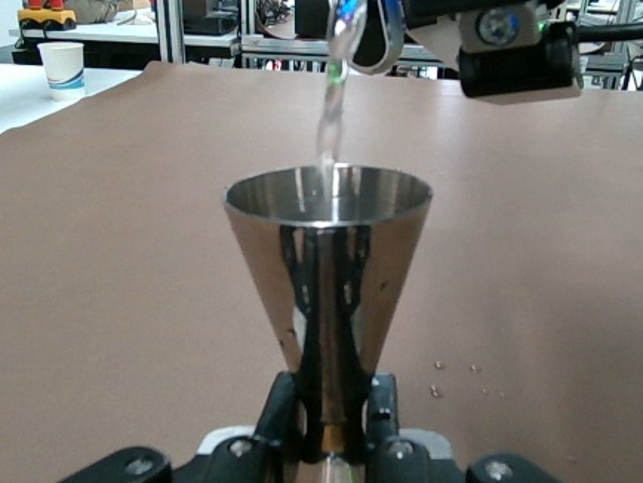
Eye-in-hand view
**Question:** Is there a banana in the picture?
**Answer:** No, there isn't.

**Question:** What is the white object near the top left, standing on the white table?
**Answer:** A paper cup

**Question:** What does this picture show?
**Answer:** Clear liquid is being poured into a shiny metal cone-shaped cup held by a black gripper over a brown surface, with another robot arm partly visible above and a workspace behind.

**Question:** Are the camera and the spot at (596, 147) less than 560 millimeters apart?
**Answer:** no

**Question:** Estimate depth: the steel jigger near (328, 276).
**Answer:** roughly 111 millimeters

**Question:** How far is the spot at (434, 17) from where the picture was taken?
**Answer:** roughly 187 millimeters

